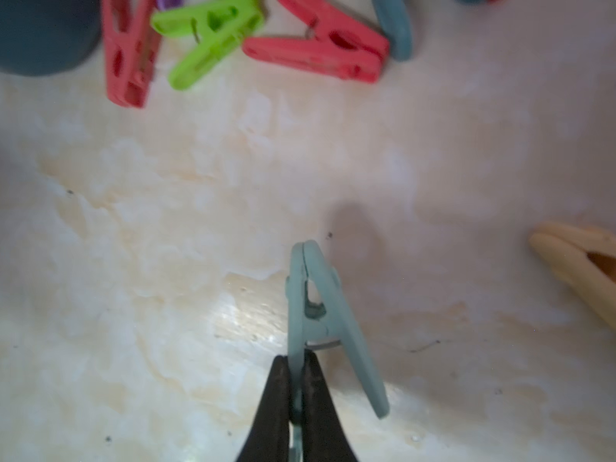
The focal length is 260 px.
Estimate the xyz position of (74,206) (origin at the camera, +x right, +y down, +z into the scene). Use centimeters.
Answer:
(-12.6, -1.2, 13.5)

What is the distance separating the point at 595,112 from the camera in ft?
0.311

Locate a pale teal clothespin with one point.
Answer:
(316, 303)

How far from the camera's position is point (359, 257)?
0.364 ft

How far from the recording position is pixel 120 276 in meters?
0.132

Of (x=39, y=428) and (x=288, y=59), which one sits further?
(x=39, y=428)

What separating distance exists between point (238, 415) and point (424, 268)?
0.106m

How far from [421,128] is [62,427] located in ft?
0.776

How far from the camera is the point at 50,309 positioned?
0.141 m

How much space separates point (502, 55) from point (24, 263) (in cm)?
25.3

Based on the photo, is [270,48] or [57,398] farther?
[57,398]

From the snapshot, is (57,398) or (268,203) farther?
(57,398)

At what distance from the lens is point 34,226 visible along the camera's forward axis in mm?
140

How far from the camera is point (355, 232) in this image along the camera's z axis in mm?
111

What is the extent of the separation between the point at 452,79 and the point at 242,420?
0.166m

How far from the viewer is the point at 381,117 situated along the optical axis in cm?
10.7

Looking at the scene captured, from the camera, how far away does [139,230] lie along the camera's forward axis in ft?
0.422

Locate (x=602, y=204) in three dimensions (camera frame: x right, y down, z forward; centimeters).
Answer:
(10.5, -0.9, 9.6)
